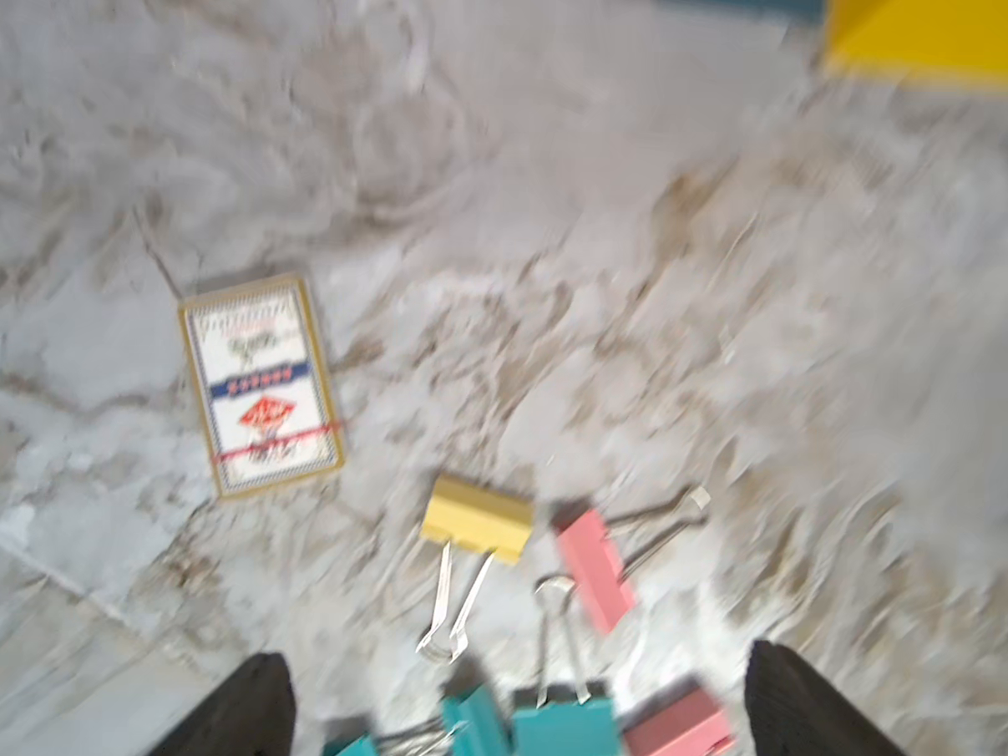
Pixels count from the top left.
the card box span across: 2 inches
the card box actual length: 4 inches
the card box z distance from camera: 10 inches
